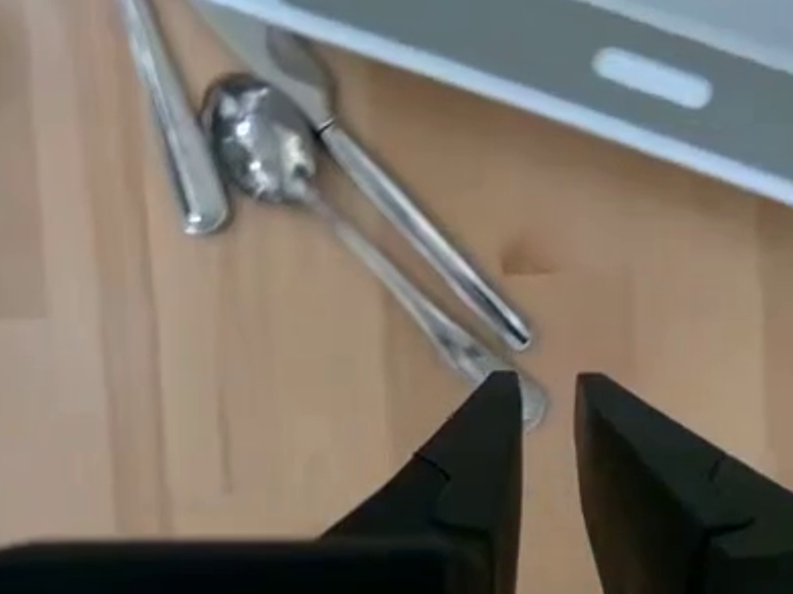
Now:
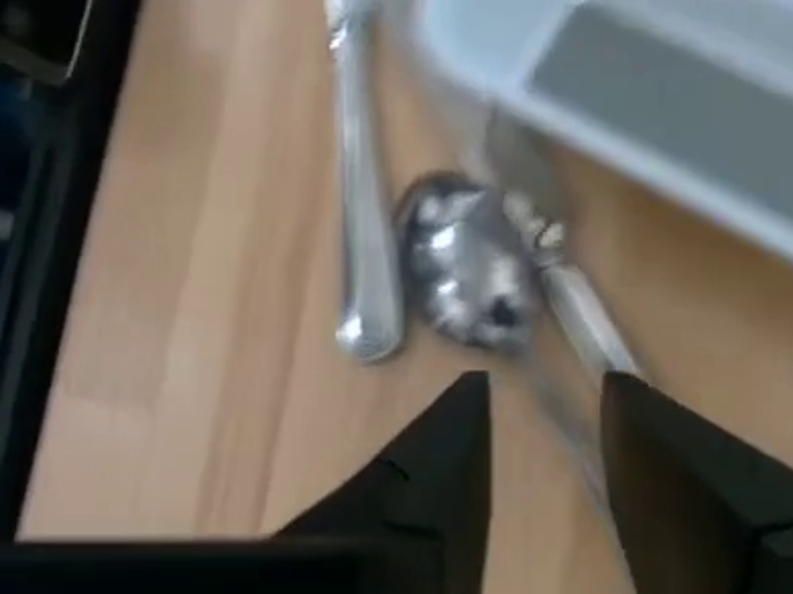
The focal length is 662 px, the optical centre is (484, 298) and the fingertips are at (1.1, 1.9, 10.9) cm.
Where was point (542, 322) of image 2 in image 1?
[330, 174]
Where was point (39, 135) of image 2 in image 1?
out of view
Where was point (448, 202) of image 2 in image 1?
[242, 99]
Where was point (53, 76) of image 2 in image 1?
out of view
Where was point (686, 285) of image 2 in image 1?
[424, 125]
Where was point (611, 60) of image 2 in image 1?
out of view
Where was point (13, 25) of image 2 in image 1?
out of view
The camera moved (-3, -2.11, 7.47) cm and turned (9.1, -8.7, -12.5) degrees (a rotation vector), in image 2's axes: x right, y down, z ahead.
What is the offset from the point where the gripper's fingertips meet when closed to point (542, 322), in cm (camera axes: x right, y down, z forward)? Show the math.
In image 1: (330, 174)
Lens distortion: small
With the camera's turn undone = (330, 174) rotated by (-9.1, 8.7, 12.5) degrees = (452, 263)
Disparity in x = 452 - 542 = -90 px
Pixels from centre = 452 - 484 = -32 px
Depth = (focal length * move right - pixels from centre * move ahead) / disparity = (662 * (-3) - (-32) * 7.47) / (-90) = (-1986 - (-239.04)) / (-90) = -1746.96 / (-90) = 19.4 cm
Right of the camera = (x - centre x) * depth / focal length = (542 - 484) * 19.4 / 662 = 1.7 cm
Down from the camera = (y - centre y) * depth / focal length = (322 - 298) * 19.4 / 662 = 0.7 cm
Offset = (right, down, depth) - fingertips = (1.7, 0.7, 19.4) - (1.1, 1.9, 10.9) = (0.6, -1.2, 8.5) cm
Between the fingers? no
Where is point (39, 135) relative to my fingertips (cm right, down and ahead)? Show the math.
In image 1: out of view, so can't triangulate
Estimated depth ≈ 23.9 cm
Right of the camera ≈ -16.3 cm
Down from the camera ≈ -6.0 cm
Offset = (right, down, depth) - fingertips = (-16.3, -6.0, 23.9) - (1.1, 1.9, 10.9) = (-17.4, -7.9, 13.0) cm
Between the fingers? no
